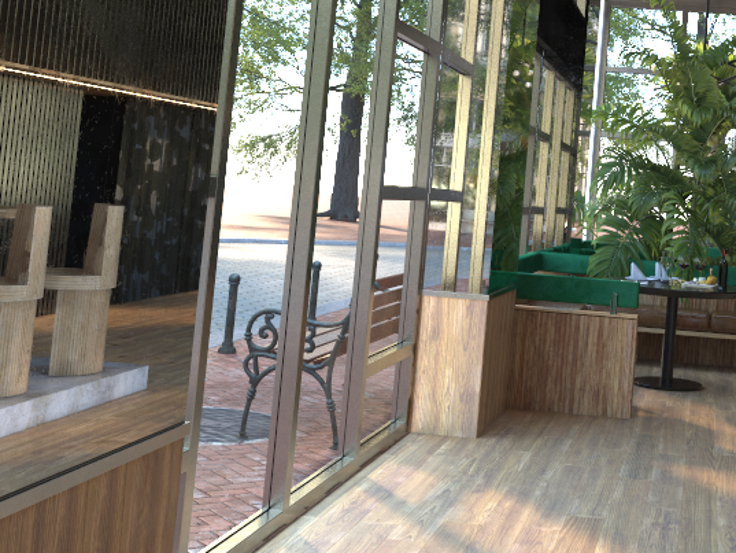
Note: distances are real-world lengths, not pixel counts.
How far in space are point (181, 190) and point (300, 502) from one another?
8.67 feet

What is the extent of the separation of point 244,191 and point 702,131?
23.7 feet

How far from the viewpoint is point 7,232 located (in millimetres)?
2225

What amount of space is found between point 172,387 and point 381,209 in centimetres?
332

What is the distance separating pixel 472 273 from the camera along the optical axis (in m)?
6.84

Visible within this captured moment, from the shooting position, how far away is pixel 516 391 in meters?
7.83

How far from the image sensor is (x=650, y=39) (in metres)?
14.5

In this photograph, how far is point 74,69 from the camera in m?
2.35

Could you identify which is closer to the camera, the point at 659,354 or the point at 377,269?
the point at 377,269

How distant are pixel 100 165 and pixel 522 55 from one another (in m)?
5.05

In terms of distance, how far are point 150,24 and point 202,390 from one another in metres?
1.76

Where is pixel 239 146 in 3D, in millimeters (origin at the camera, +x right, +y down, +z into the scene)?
(-436, -451, 4326)

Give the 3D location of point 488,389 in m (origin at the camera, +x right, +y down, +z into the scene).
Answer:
(0.69, 0.64, 7.13)

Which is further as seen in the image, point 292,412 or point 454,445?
point 454,445

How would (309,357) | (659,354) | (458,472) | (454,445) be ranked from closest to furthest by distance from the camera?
(309,357) < (458,472) < (454,445) < (659,354)

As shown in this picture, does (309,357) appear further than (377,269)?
No

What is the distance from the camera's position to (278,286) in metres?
4.88

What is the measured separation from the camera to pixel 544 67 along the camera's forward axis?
34.9 ft

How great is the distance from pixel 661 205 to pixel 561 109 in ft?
4.05

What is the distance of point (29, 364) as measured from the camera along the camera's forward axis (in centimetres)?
235

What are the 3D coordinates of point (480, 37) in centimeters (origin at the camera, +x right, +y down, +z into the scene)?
(61, -133, 675)

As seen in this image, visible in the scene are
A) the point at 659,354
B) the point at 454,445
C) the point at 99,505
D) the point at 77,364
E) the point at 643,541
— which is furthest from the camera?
the point at 659,354

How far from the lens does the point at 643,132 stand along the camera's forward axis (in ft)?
37.4
